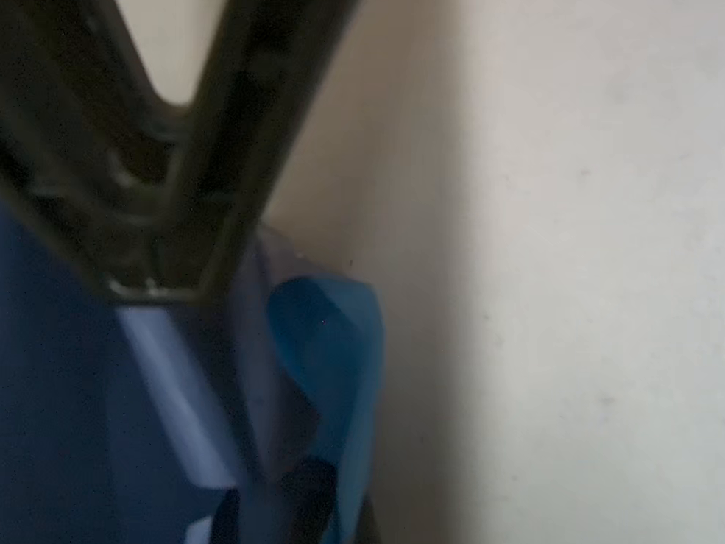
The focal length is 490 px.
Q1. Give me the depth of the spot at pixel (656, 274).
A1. 3.6 in

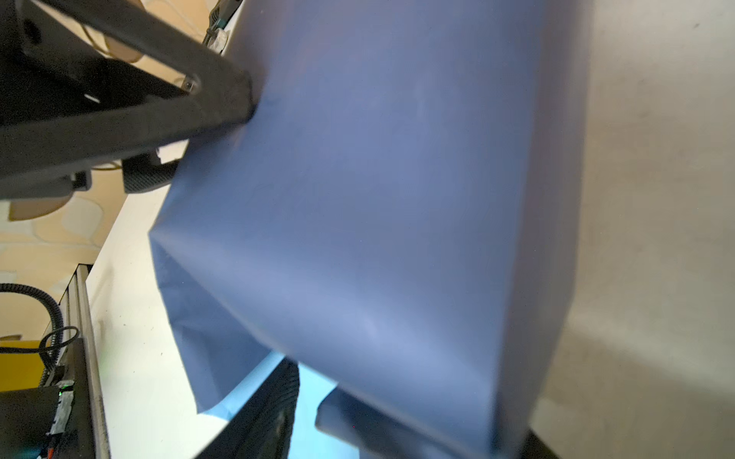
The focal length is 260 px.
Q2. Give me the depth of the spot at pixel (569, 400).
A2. 3.1 in

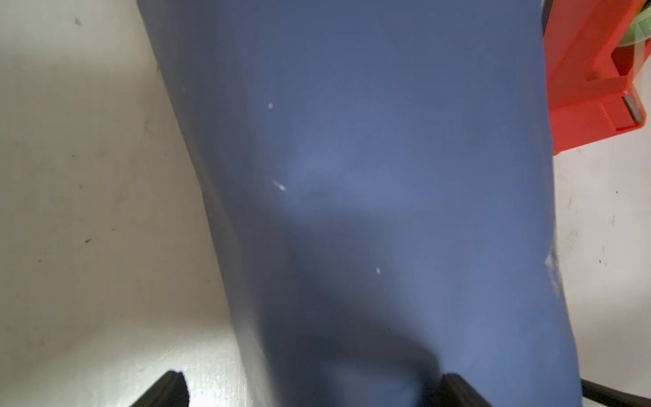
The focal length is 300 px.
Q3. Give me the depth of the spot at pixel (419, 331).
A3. 3.5 in

